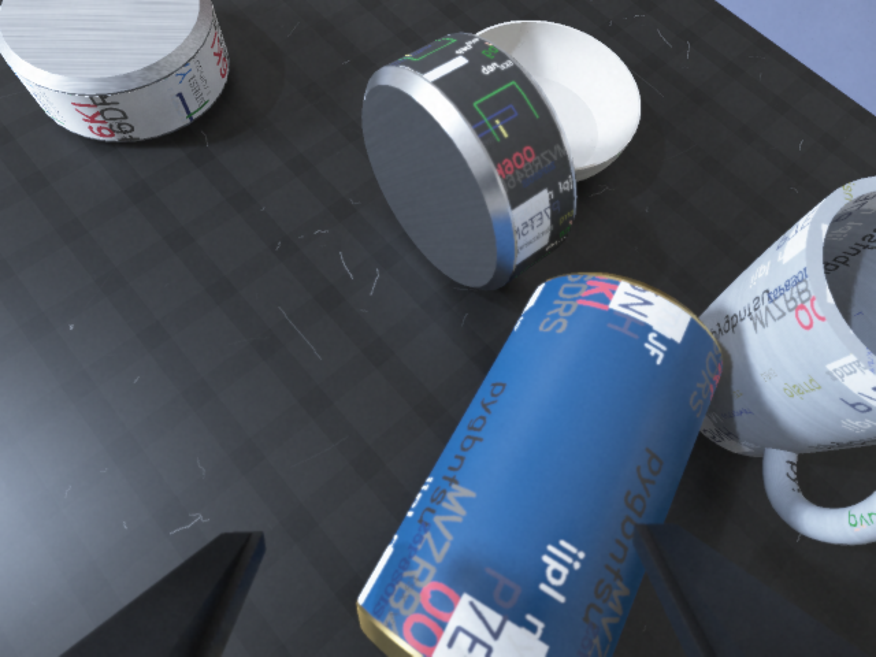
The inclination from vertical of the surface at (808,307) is 1 deg.
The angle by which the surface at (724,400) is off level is 85 deg.
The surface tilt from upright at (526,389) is 50 deg.
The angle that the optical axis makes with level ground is 67 deg.
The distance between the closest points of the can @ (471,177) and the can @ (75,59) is 3.2 inches.
